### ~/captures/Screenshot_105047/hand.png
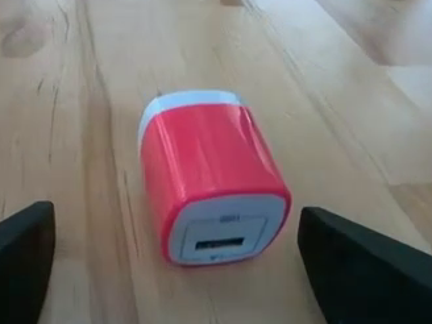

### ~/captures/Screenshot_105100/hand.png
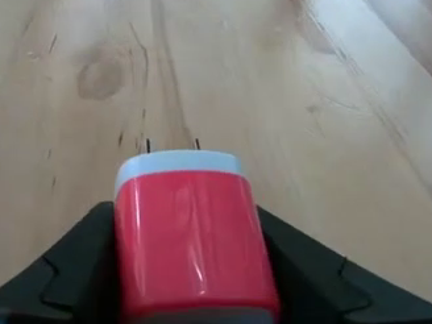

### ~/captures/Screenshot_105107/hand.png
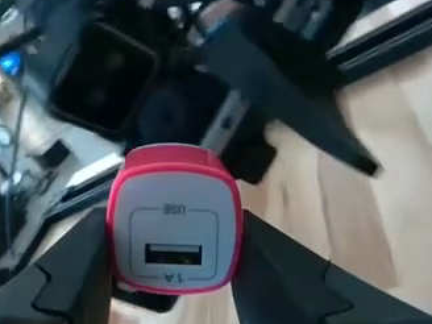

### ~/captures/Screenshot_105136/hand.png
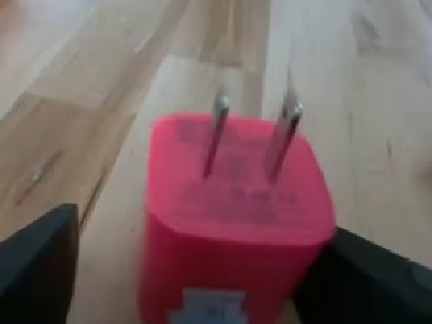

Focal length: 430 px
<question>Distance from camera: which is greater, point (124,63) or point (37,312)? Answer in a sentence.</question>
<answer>Between point (124,63) and point (37,312), the more distant from the lens is point (124,63).</answer>
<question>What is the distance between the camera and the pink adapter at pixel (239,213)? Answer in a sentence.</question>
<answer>The camera is separated from the pink adapter at pixel (239,213) by 7.6 centimetres.</answer>
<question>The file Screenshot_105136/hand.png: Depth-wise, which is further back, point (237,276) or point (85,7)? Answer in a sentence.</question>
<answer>Of point (237,276) and point (85,7), the one with the larger depth is point (85,7).</answer>
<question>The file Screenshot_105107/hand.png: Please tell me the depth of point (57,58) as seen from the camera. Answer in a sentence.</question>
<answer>Relative to the camera, point (57,58) sits at a depth of 17.5 centimetres.</answer>
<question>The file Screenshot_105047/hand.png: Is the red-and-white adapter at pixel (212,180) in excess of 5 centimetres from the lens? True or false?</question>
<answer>True</answer>
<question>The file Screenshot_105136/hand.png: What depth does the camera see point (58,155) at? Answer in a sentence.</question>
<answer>From the lens, point (58,155) is about 13.0 centimetres away.</answer>
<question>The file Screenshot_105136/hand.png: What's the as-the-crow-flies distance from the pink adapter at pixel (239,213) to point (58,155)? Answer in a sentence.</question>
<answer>The estimated distance from point (58,155) to the pink adapter at pixel (239,213) is 7.7 centimetres.</answer>
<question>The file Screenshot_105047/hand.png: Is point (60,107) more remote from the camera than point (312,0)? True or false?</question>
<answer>False</answer>
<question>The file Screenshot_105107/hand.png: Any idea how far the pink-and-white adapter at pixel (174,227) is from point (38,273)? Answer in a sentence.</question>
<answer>The distance from the pink-and-white adapter at pixel (174,227) to point (38,273) is 3.1 centimetres.</answer>
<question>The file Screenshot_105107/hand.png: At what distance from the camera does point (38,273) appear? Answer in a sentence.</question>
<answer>Point (38,273) is at a depth of 6.6 centimetres.</answer>
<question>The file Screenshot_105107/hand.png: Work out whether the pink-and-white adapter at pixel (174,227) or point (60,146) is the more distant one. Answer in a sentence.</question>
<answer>Of the pair the pink-and-white adapter at pixel (174,227) and point (60,146), the one farther out is point (60,146).</answer>
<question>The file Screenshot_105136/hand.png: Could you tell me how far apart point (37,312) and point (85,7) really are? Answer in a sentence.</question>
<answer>Taking depth into account, point (37,312) and point (85,7) are 18.0 centimetres apart.</answer>
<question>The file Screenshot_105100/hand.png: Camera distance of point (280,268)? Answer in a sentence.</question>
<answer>The distance from the camera to point (280,268) is 8.2 centimetres.</answer>
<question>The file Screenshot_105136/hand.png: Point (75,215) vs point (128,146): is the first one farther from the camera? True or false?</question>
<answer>False</answer>
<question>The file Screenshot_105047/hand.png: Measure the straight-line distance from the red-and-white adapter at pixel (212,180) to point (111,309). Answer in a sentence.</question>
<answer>The segment joining the red-and-white adapter at pixel (212,180) and point (111,309) has a length of 3.8 centimetres.</answer>
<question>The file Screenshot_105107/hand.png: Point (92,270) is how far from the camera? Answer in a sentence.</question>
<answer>The z-distance from the camera to point (92,270) is 7.1 centimetres.</answer>
